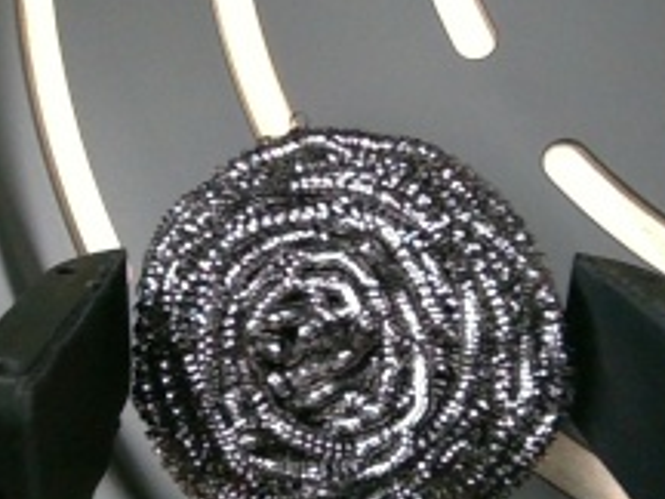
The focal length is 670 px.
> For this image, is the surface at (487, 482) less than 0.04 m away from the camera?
No
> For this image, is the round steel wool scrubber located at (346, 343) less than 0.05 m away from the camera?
No
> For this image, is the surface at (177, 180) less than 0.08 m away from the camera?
No
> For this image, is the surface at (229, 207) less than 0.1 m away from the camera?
Yes
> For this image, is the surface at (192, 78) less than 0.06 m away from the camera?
No
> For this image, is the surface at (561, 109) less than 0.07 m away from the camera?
No
